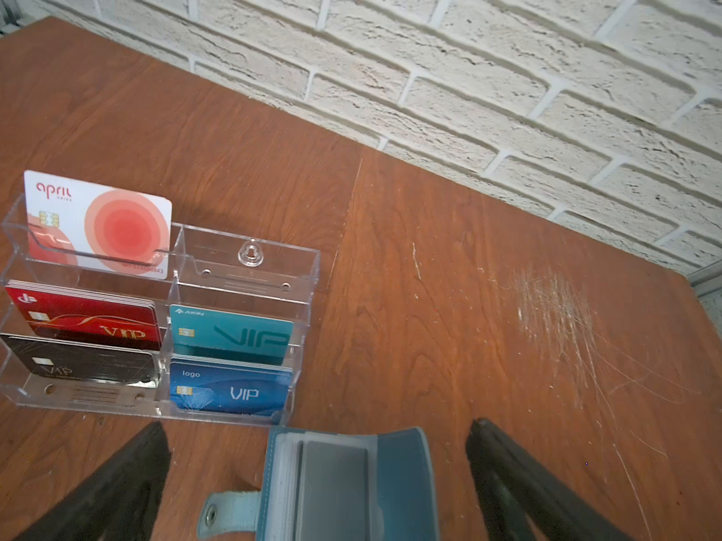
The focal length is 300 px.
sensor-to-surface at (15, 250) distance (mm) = 228
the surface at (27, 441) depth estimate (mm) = 182
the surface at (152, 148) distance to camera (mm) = 342
